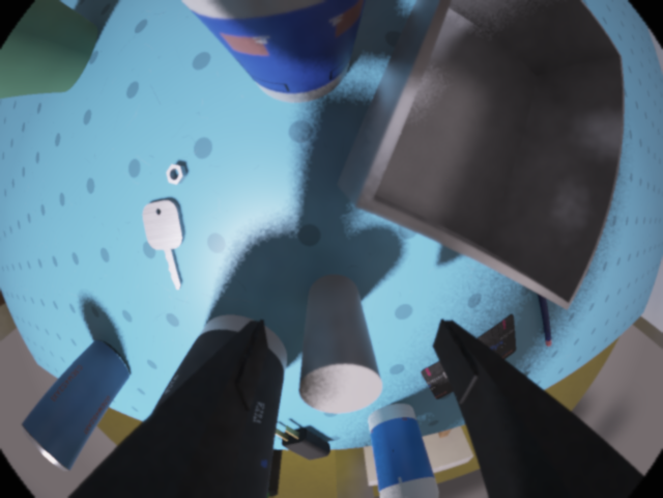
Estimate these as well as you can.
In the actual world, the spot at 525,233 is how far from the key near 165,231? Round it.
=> 0.19 m.
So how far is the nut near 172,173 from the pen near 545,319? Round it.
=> 0.29 m.
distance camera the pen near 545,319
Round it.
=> 0.14 m.
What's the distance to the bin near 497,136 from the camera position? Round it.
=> 0.10 m.
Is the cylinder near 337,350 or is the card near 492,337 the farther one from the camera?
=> The card.
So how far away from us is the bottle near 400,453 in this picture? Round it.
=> 0.12 m.
